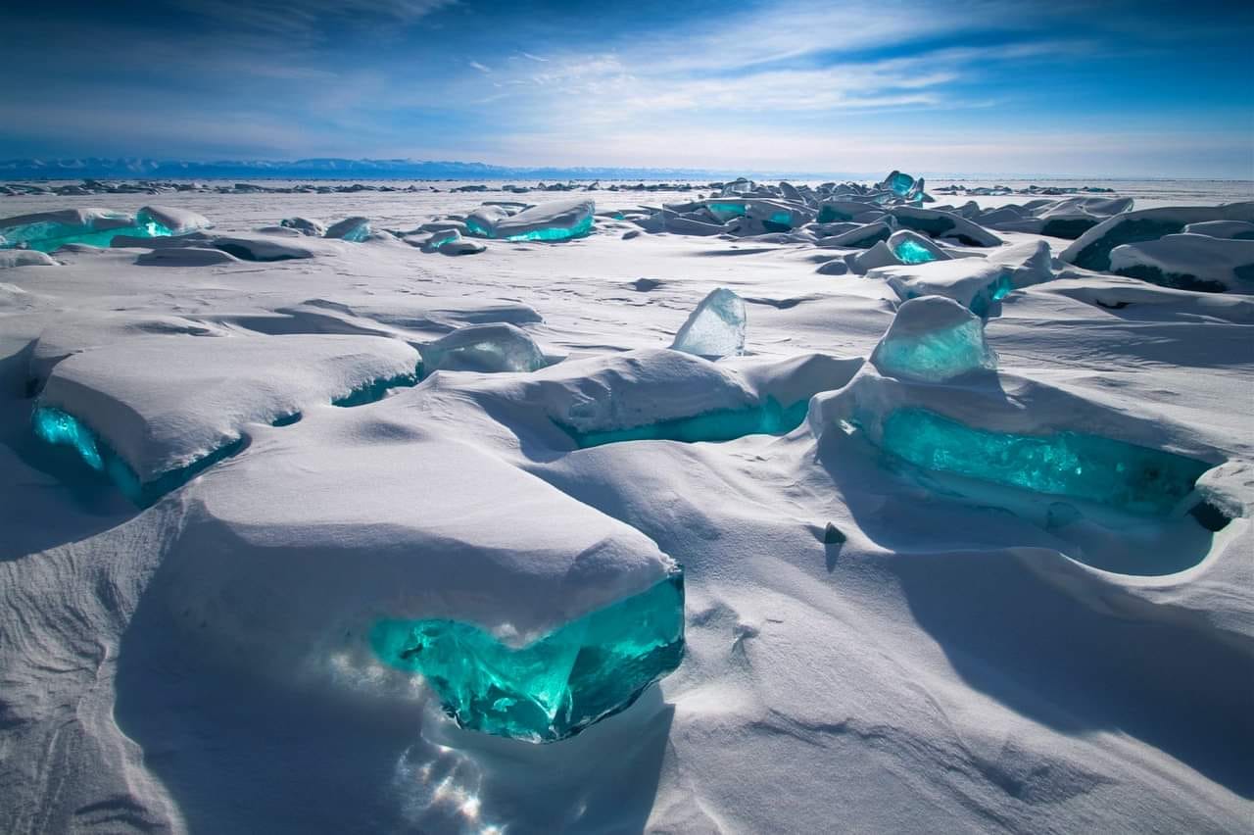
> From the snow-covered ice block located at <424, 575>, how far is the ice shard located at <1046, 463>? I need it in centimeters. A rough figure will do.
172 cm
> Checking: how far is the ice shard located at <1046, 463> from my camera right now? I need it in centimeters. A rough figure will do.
214 cm
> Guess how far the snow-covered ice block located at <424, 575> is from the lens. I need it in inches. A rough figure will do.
56 in
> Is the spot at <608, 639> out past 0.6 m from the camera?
yes
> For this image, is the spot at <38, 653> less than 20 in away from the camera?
no
